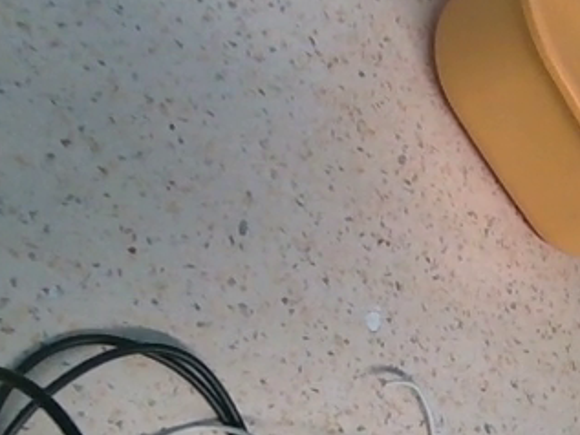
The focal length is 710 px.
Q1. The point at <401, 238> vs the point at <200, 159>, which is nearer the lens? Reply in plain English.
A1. Between the point at <401, 238> and the point at <200, 159>, the lens is nearest to the point at <200, 159>.

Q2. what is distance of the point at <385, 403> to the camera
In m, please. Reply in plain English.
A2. Looking through the camera, the point at <385, 403> is about 0.264m away.

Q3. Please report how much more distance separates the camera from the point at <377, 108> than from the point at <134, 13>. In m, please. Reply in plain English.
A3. Compared with the point at <134, 13>, the point at <377, 108> is farther from the lens by 0.052m.

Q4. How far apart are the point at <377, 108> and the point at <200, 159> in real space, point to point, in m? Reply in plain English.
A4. Measured in 3D, the distance from the point at <377, 108> to the point at <200, 159> is 0.088m.

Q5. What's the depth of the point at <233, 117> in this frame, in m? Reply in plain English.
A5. From the viewpoint of this photo, the point at <233, 117> is 0.258m away.

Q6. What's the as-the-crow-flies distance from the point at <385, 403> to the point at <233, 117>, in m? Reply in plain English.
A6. The estimated distance from the point at <233, 117> to the point at <385, 403> is 0.119m.

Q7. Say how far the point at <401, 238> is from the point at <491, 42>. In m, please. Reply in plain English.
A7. A straight line from the point at <401, 238> to the point at <491, 42> would be 0.085m long.

